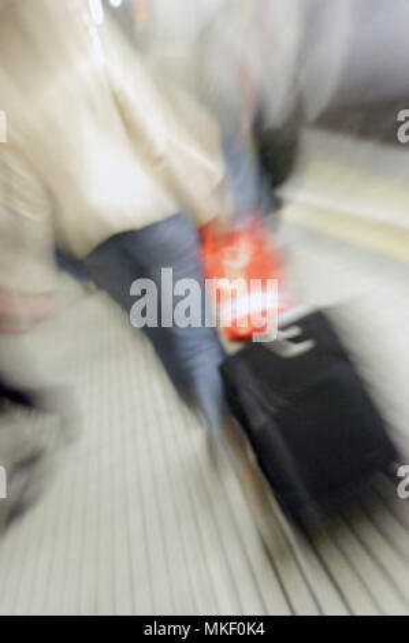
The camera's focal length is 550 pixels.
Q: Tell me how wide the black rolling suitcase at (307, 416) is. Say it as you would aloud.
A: Thirty-four centimetres.
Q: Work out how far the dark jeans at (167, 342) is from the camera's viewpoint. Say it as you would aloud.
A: One hundred seventy centimetres.
